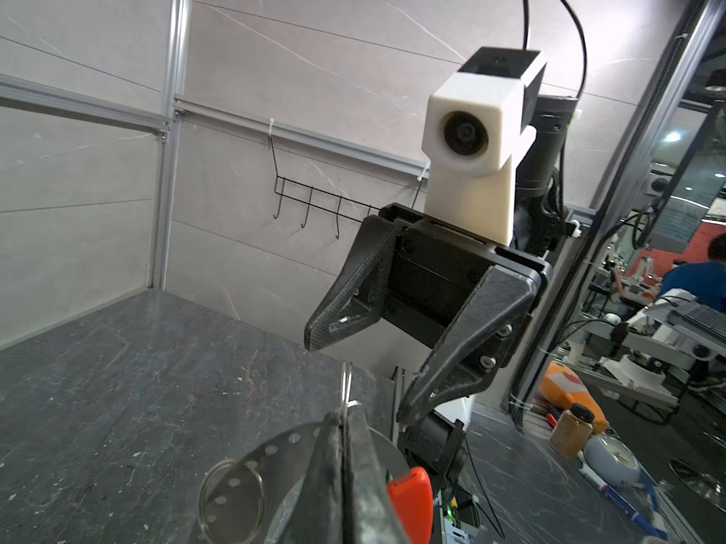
Tell me how far into the scene point (266, 122) sits, measured from the camera. I need it in inches.
about 27 inches

Length of the straight line joining point (248, 51) and point (51, 120), in inches?
about 16 inches

Which of point (197, 456) and point (603, 233) is at the front, depth-wise?
point (197, 456)

distance from camera to point (51, 120), in inches?
about 20 inches

Point (395, 137) from point (266, 122), distance, in inches?
about 12 inches

what is distance of point (592, 198) to the camera
I need it in inches.
about 26 inches

